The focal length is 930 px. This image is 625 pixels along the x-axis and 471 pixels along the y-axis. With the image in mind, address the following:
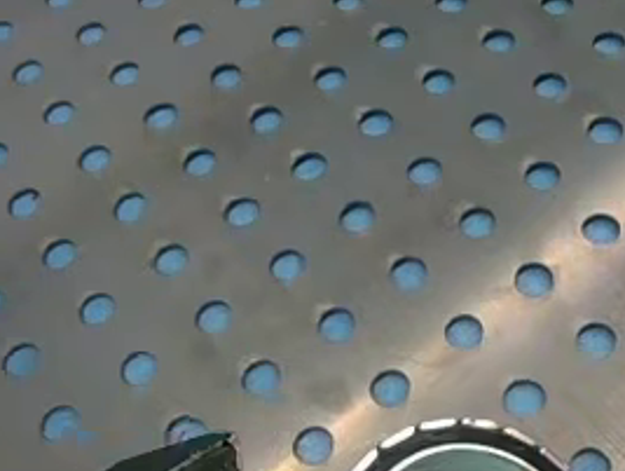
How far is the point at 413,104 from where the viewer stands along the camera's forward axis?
0.21m

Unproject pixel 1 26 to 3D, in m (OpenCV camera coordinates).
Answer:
(-0.078, -0.053, 0.255)

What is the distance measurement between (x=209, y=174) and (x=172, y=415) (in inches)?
2.26

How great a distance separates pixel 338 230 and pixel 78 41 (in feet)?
0.31

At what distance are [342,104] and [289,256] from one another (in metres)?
0.04

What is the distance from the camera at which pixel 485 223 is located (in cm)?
18.6

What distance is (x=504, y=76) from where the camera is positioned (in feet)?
0.68

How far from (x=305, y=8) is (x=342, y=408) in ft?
0.35

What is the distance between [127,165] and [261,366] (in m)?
0.06

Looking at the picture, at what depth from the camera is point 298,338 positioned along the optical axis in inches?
7.14

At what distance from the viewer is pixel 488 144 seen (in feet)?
0.65

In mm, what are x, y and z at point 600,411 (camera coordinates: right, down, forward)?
(51, 31, 156)

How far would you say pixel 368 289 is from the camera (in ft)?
0.60

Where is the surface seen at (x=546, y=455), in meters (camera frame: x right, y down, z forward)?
(0.036, 0.034, 0.137)

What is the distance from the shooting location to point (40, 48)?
9.68 inches

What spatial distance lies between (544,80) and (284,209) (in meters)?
0.07

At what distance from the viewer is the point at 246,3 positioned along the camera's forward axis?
0.24m

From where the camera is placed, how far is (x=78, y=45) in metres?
0.24
